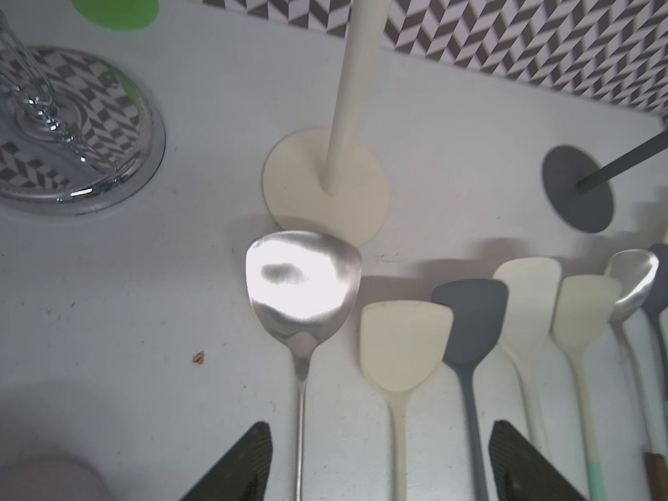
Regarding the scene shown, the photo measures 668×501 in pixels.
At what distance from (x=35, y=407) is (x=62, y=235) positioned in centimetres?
13.5

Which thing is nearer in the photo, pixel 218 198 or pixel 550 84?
pixel 218 198

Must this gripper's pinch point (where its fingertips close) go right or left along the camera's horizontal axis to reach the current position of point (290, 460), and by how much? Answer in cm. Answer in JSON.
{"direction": "left", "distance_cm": 5.0}

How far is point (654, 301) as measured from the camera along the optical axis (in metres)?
0.347

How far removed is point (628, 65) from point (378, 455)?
668 mm

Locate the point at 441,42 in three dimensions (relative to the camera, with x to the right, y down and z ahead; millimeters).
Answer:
(161, -286, 413)

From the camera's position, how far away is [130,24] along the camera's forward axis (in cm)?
35.5

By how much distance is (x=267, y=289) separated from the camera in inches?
11.24

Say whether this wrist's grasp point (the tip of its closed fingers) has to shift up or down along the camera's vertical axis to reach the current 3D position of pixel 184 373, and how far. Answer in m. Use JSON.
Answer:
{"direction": "down", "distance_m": 0.050}

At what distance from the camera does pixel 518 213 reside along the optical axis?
381 mm

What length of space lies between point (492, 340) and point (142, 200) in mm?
394

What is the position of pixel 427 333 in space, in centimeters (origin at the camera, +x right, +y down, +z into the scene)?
(9.7, 8.1, 27.6)

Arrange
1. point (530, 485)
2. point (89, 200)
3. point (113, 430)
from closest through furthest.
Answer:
point (530, 485) < point (113, 430) < point (89, 200)

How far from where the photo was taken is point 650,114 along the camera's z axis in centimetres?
51.5

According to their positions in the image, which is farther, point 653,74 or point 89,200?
point 653,74

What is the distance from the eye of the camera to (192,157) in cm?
32.2

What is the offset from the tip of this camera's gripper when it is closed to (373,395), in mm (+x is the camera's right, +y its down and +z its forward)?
(32, 86, 189)

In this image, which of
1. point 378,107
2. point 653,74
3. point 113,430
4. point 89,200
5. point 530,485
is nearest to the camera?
point 530,485

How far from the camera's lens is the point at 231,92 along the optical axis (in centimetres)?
35.3

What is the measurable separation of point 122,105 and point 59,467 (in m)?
0.299

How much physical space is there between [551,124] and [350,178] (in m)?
0.386

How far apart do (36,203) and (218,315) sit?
18.1 centimetres

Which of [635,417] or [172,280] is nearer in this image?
[172,280]

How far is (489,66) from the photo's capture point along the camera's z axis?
0.442m

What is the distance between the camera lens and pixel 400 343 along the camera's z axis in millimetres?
273

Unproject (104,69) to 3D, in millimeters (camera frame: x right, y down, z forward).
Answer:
(-226, -168, 317)

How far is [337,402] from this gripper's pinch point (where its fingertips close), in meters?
0.202
